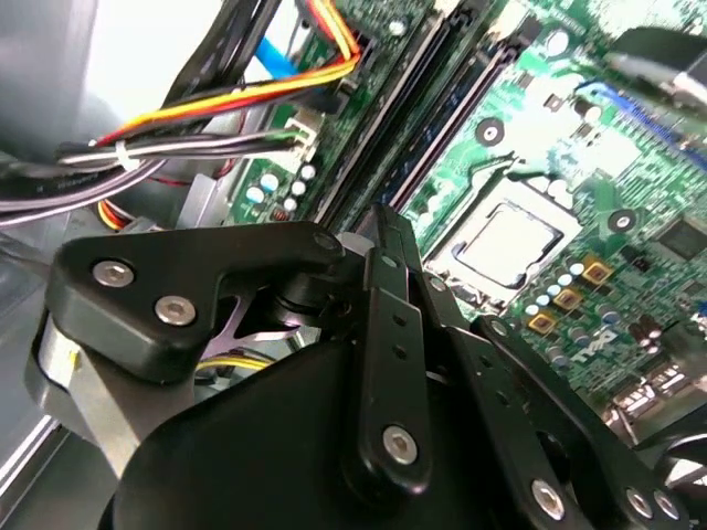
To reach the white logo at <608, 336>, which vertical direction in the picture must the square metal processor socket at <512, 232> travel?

Down

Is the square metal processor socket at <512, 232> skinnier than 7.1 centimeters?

Yes

